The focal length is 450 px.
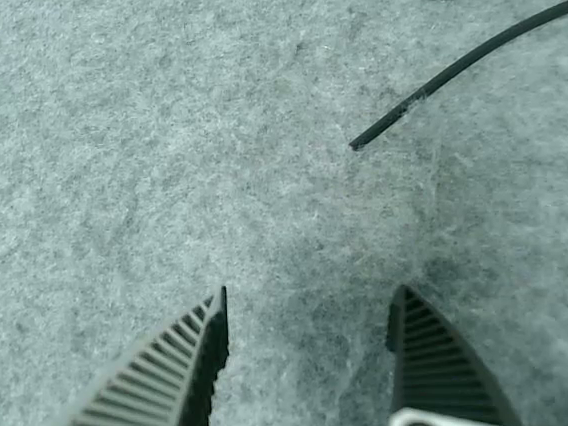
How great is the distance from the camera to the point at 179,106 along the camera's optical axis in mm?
217

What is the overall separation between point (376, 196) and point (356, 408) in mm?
78

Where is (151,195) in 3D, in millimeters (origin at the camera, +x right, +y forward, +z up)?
(-59, 201, 8)

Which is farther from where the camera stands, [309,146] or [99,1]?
[99,1]

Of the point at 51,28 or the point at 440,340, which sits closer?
the point at 440,340

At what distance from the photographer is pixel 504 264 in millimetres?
160

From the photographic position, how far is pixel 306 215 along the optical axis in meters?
0.182

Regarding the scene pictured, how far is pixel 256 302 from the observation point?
173 millimetres

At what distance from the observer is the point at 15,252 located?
8.10 inches

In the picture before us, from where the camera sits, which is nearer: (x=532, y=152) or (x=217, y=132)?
(x=532, y=152)

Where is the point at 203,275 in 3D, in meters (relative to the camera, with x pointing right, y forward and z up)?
(-0.033, 0.182, -0.025)

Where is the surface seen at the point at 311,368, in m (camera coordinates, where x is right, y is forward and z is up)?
(0.010, 0.160, -0.055)

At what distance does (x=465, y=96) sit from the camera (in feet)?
0.614

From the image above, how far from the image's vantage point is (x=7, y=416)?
177 mm

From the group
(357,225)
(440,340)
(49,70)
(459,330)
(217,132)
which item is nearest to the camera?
(440,340)

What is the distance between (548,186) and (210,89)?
0.148 metres

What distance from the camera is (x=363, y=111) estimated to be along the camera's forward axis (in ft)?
0.637

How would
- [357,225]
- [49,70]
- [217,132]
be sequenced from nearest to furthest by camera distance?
[357,225] < [217,132] < [49,70]

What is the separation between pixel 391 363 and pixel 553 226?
0.075 metres

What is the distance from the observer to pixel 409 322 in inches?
4.34

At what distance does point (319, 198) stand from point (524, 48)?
105 millimetres

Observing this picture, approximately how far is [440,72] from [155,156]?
5.13 inches

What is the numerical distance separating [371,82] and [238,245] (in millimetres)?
91
